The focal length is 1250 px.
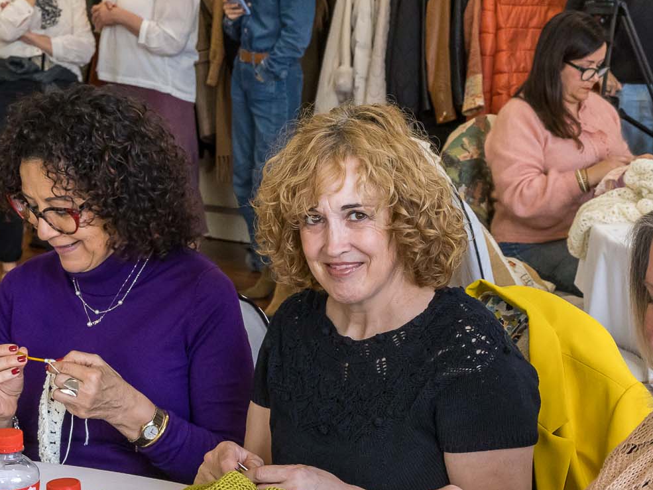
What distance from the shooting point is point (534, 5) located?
572 cm

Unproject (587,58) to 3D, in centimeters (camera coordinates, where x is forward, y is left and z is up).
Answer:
(410, -86, 62)

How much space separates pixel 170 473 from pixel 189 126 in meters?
4.35

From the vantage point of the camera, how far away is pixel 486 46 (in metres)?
5.70

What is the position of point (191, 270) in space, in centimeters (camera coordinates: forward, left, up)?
(239, 26, -5)

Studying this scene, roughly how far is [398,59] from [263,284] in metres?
1.26

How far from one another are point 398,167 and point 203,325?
544mm

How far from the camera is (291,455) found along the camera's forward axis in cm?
198

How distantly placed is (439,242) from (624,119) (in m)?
3.45

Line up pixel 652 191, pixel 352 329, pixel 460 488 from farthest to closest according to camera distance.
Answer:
pixel 652 191, pixel 352 329, pixel 460 488

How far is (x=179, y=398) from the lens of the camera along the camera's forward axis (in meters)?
2.31

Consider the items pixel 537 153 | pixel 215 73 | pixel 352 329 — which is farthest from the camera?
pixel 215 73

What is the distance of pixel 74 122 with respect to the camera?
2325 mm

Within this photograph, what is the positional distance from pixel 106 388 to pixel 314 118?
565mm

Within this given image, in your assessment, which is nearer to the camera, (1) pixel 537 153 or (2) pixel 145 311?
(2) pixel 145 311

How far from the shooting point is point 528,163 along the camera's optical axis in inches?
161

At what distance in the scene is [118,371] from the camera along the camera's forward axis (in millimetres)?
2303

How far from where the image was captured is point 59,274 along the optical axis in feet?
7.98

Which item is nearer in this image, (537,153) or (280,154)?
(280,154)

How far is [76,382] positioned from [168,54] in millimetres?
4277

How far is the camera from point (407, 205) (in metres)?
1.99

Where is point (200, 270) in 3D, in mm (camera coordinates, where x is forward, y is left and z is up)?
(2396, 240, -50)
